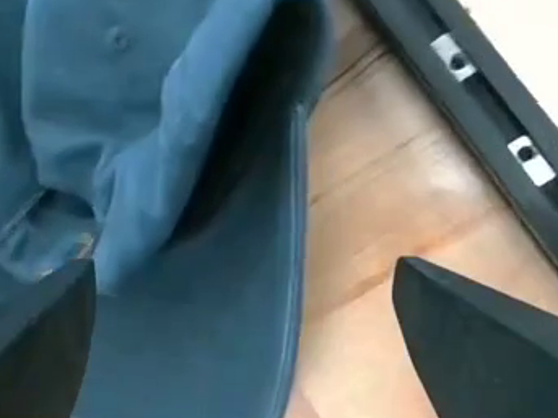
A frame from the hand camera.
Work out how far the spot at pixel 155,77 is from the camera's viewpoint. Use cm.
18.0

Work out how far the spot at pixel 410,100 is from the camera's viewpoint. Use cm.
18.2

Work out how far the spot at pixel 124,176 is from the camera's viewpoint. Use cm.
15.3

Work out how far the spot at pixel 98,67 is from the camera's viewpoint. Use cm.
17.6

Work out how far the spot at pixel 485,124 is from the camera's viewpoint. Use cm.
16.5

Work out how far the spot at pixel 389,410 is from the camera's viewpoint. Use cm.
18.7

